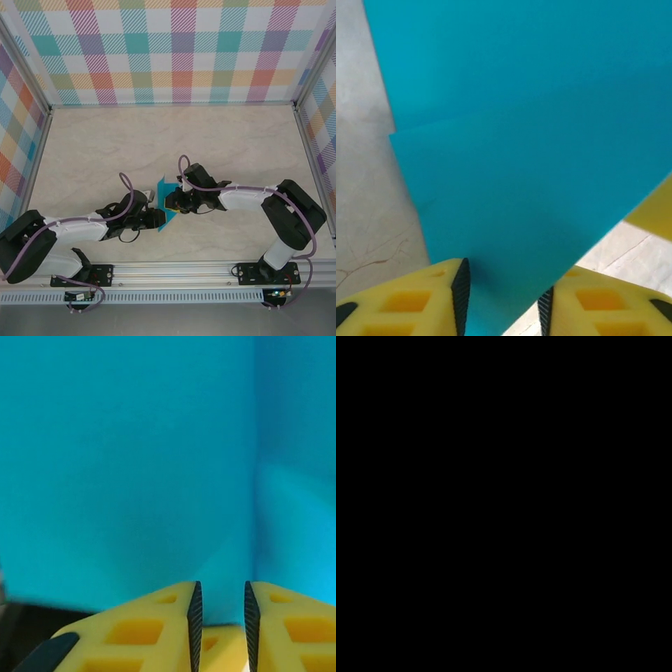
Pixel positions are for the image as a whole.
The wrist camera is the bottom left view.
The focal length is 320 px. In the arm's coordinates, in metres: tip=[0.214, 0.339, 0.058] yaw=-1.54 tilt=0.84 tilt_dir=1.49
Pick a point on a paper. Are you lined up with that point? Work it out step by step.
Paper: at (164, 424)
Spot straight below the gripper: (311, 539)
Gap right in the image ~ -0.029 m
Gap up in the image ~ 0.046 m
Image right, in the arm's axes = (cos(yaw), sin(yaw)) = (cos(-1.54), sin(-1.54)) = (0.031, -1.000)
Image up, in the arm's axes = (-sin(yaw), cos(yaw)) = (1.000, 0.031)
Move = gap right * image right + gap up * image up = -0.029 * (0.031, -1.000) + 0.046 * (1.000, 0.031) = (0.045, 0.030) m
Goal = tip + move = (0.214, 0.339) + (0.045, 0.030) = (0.259, 0.369) m
Distance to move = sqrt(0.045**2 + 0.030**2) = 0.054 m
Lined up (within 0.02 m)? 0.054 >= 0.02, so no
